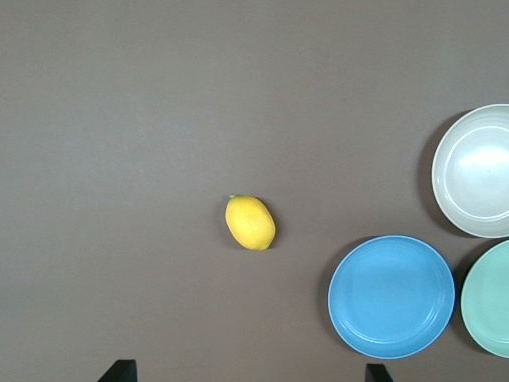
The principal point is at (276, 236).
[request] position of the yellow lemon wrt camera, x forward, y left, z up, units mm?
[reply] (545, 36, 19)
